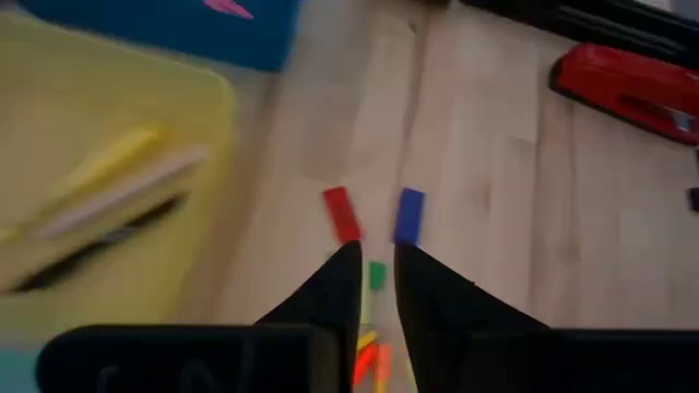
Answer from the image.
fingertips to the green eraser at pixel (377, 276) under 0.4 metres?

Yep.

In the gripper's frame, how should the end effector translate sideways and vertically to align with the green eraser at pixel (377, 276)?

Right 0.010 metres / down 0.100 metres.

